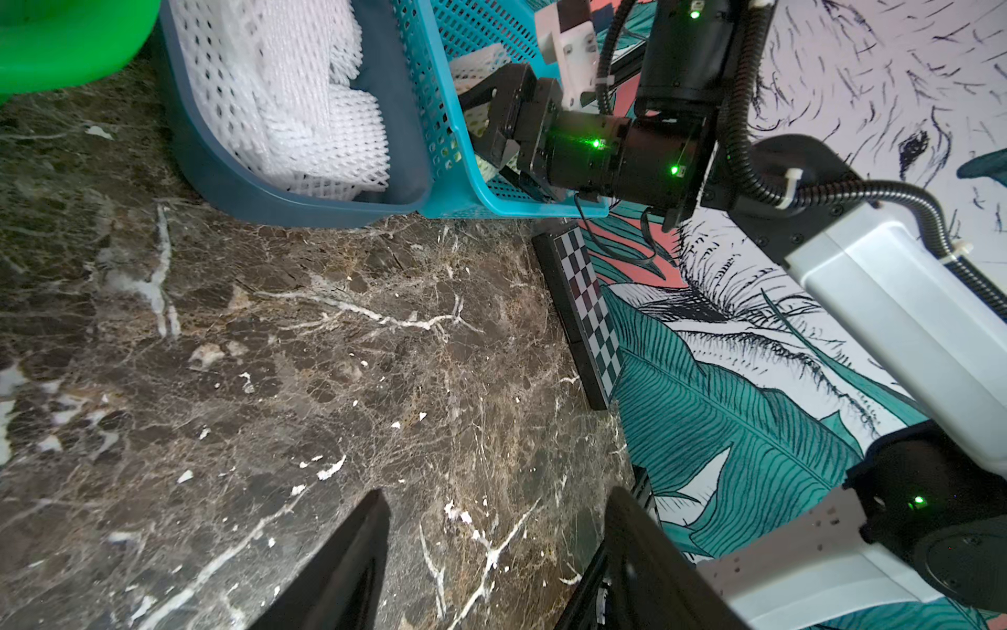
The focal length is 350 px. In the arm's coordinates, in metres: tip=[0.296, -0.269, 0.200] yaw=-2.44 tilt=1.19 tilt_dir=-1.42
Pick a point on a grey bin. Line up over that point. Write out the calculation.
Grey bin: pixel (222, 180)
Going straight down, the gripper lands at: (234, 496)
Offset right in the image ≈ -0.062 m
Offset up in the image ≈ 0.140 m
Image right, in the arm's axes = (cos(yaw), sin(yaw)) = (cos(-2.44), sin(-2.44)) = (-0.764, -0.645)
Image up, in the arm's axes = (-sin(yaw), cos(yaw)) = (0.645, -0.764)
Move = offset right · image right + offset up · image up = -0.062 · (-0.764, -0.645) + 0.140 · (0.645, -0.764) = (0.138, -0.067) m
Target = tip + move = (0.296, -0.269) + (0.138, -0.067) = (0.434, -0.336) m
Distance to move = √(0.138² + (-0.067)²) = 0.153 m
Lined up already (within 0.02 m)? 0.153 ≥ 0.02, so no
